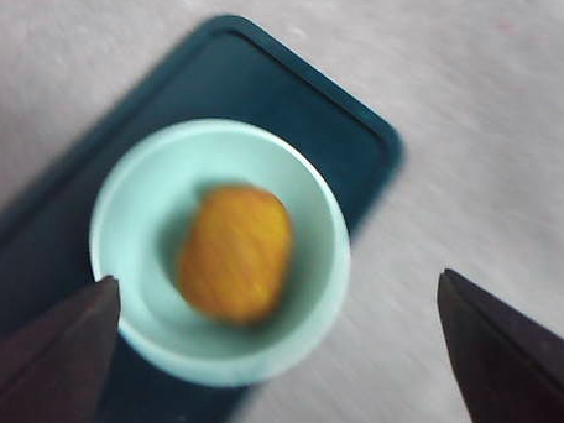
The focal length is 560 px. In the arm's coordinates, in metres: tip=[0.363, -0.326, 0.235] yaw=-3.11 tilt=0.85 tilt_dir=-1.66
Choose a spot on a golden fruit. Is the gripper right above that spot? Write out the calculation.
Golden fruit: pixel (234, 251)
Where the gripper would land: (242, 372)
Error right in the image ~ -0.005 m
Error up in the image ~ 0.058 m
Image right, in the arm's axes = (cos(yaw), sin(yaw)) = (cos(-3.11), sin(-3.11)) = (-1.000, -0.032)
Image up, in the arm's axes = (-sin(yaw), cos(yaw)) = (0.032, -1.000)
Move = error right * image right + error up * image up = -0.005 * (-1.000, -0.032) + 0.058 * (0.032, -1.000) = (0.007, -0.058) m
New position = tip + move = (0.363, -0.326) + (0.007, -0.058) = (0.370, -0.384) m
Distance to move = sqrt(0.007**2 + (-0.058)**2) = 0.058 m
Lined up (within 0.02 m)? 0.058 >= 0.02, so no
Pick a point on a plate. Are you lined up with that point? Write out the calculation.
Plate: pixel (149, 254)
Where the gripper would land: (242, 372)
Error right in the image ~ -0.051 m
Error up in the image ~ 0.066 m
Image right, in the arm's axes = (cos(yaw), sin(yaw)) = (cos(-3.11), sin(-3.11)) = (-1.000, -0.032)
Image up, in the arm's axes = (-sin(yaw), cos(yaw)) = (0.032, -1.000)
Move = error right * image right + error up * image up = -0.051 * (-1.000, -0.032) + 0.066 * (0.032, -1.000) = (0.053, -0.064) m
New position = tip + move = (0.363, -0.326) + (0.053, -0.064) = (0.416, -0.390) m
Distance to move = sqrt(0.053**2 + (-0.064)**2) = 0.083 m
Lined up (within 0.02 m)? 0.083 >= 0.02, so no
